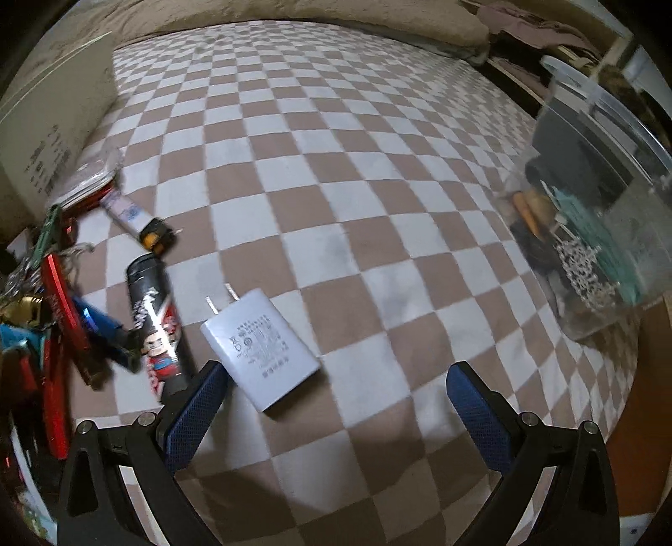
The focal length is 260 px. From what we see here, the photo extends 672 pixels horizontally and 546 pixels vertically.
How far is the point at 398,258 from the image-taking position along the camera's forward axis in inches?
6.58

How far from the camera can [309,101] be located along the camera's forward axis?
0.235m

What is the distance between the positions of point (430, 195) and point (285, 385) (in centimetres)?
19.2

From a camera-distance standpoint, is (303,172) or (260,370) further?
(303,172)

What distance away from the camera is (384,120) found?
9.85 inches

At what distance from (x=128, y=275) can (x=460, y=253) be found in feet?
0.748

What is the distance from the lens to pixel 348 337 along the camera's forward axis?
136mm

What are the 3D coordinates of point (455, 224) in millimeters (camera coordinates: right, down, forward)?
(99, -55, 201)

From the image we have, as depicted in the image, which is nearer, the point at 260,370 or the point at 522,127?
the point at 260,370

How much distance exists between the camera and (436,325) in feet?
0.498

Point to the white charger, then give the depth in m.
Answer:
(261,352), 0.102 m

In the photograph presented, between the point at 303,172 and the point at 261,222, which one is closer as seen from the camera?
the point at 261,222

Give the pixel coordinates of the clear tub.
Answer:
[596,219]

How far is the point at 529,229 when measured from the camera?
0.224m

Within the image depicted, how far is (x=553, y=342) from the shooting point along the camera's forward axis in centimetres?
17.4

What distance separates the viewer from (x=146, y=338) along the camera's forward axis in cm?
10.0

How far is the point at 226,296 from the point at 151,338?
47mm

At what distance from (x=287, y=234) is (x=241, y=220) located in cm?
3.1

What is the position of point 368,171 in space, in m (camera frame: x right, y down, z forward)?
(0.025, -0.097, 0.199)
